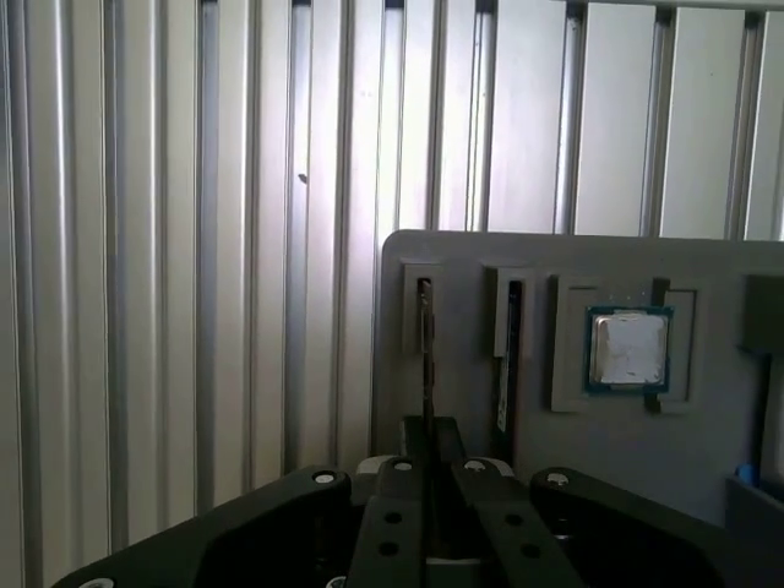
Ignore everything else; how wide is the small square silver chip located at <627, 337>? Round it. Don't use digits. Three centimetres
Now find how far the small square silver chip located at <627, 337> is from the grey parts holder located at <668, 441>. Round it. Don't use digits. Six centimetres
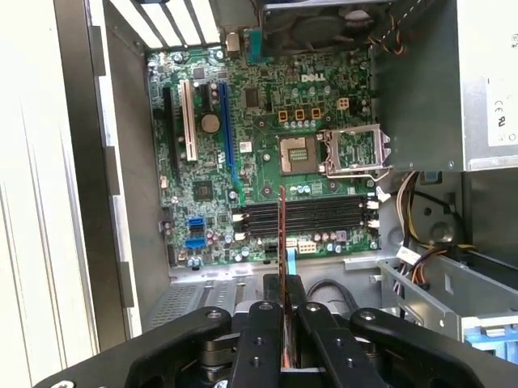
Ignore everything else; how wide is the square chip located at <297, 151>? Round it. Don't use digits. Four centimetres
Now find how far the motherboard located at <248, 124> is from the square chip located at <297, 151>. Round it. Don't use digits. Six centimetres
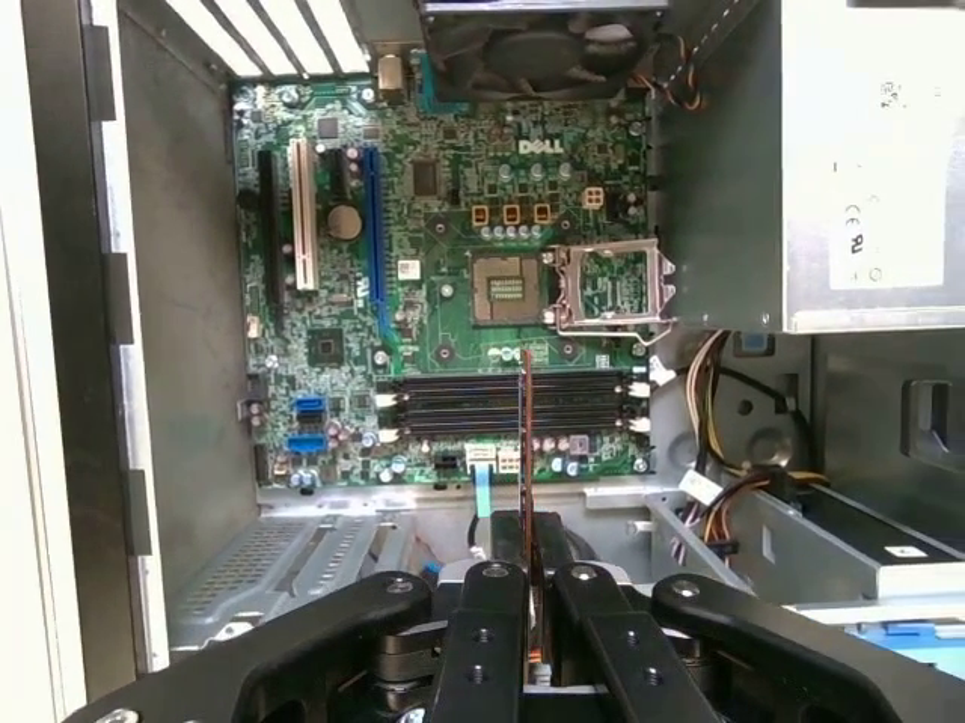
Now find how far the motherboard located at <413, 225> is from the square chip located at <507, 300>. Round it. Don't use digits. Seven centimetres
